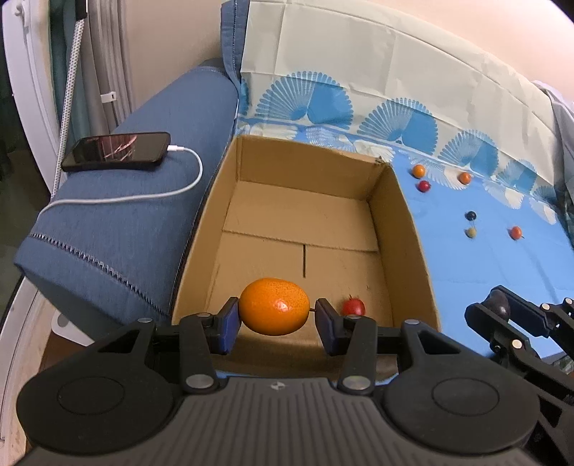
### Reading the image from its right edge, does the red cherry tomato at [353, 307] come later than the phone at [117, 151]?
no

### Exchanging the phone at [117, 151] with the red cherry tomato at [353, 307], does the phone at [117, 151] travel toward the image's left or right side?
right

### If the true camera distance of the orange mandarin at [274, 307] were mistakenly recorded as the distance of the phone at [117, 151], would the recorded value for the phone at [117, 151] be too high or too low?
too low

